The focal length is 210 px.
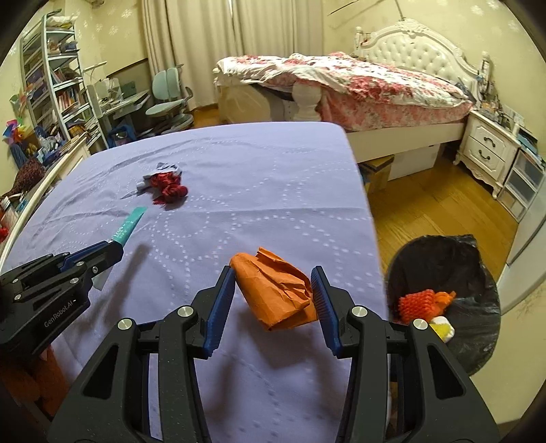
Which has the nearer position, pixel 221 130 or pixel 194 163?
pixel 194 163

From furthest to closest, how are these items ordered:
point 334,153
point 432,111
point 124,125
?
point 124,125 → point 432,111 → point 334,153

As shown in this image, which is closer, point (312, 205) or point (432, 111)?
point (312, 205)

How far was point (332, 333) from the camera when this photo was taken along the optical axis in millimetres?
69

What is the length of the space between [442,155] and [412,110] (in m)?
1.03

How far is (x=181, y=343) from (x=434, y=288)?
453 millimetres

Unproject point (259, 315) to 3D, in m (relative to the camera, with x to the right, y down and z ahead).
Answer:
(-0.008, 0.050, 0.102)

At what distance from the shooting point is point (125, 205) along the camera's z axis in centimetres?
24.6

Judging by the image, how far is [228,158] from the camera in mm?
298

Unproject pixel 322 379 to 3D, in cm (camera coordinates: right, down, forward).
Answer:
(3.0, 9.9, 10.0)

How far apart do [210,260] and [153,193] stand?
0.16 metres

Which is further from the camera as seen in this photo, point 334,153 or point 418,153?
point 418,153

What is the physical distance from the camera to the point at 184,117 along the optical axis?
2.14 m

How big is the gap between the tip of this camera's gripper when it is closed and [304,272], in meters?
0.04

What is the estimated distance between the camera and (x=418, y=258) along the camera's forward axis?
320 millimetres

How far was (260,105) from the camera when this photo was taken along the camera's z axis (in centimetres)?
93.6

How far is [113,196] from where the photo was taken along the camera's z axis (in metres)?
0.27

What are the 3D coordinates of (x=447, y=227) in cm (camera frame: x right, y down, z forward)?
(98.0, 4.3, 89.4)

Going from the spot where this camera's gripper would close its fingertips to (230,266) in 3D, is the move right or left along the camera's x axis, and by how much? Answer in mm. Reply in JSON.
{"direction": "left", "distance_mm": 27}

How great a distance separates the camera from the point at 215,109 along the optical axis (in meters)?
2.52

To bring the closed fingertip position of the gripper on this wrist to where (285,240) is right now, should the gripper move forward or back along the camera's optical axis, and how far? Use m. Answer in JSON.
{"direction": "forward", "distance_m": 0.053}

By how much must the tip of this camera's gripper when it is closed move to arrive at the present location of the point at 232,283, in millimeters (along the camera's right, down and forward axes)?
(-24, -2, -17)

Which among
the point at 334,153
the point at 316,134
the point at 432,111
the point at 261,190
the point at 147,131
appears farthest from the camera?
the point at 147,131

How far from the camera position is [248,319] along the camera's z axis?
0.444 feet

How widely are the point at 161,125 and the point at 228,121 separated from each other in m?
0.94

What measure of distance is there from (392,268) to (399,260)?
1.03 inches

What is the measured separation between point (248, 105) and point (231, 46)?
1838 mm
